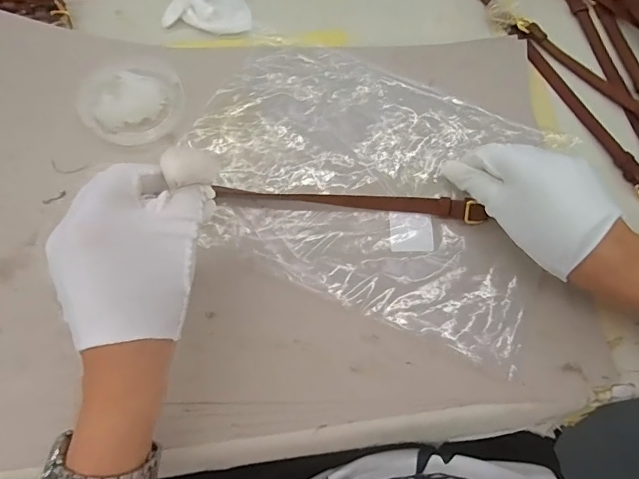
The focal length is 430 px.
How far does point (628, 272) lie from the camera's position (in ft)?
0.986

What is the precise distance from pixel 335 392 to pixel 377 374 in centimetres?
3.7

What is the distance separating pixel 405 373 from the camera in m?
0.359

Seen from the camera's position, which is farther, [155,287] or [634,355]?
[634,355]

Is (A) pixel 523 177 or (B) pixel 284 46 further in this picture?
(B) pixel 284 46

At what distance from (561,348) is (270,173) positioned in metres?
0.309

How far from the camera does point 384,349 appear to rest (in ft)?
1.202

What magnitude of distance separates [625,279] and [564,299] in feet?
0.238

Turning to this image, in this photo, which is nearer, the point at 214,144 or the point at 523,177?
the point at 523,177

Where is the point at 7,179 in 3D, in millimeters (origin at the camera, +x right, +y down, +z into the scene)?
(-287, -57, 432)

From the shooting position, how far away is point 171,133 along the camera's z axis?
0.457 meters

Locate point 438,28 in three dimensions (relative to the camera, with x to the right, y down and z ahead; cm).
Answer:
(14.0, -24.6, 48.3)

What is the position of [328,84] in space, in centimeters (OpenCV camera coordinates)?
(1.1, -16.8, 46.2)

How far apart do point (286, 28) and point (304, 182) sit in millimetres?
198

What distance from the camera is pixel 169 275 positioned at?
292 mm

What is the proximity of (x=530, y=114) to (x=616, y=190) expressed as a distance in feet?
0.389

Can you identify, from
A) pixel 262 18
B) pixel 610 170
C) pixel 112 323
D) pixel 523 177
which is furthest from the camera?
pixel 262 18

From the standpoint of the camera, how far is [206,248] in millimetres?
412

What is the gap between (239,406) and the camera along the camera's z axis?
360 mm

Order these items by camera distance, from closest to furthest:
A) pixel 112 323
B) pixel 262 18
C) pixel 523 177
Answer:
pixel 112 323 → pixel 523 177 → pixel 262 18

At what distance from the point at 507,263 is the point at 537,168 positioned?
0.311ft

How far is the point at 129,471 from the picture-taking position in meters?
0.280

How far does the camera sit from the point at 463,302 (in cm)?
37.5
